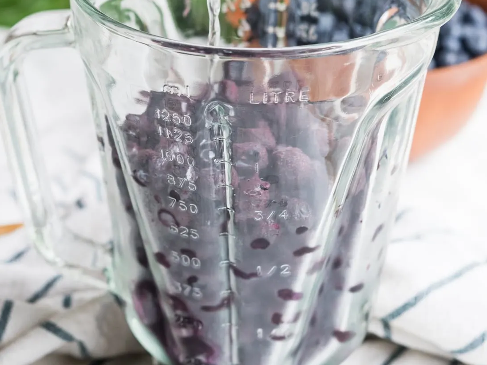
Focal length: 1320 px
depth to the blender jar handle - 47.6 centimeters
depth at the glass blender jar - 42.1 centimeters
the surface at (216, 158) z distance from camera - 42.3 centimeters
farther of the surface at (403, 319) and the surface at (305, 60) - the surface at (403, 319)
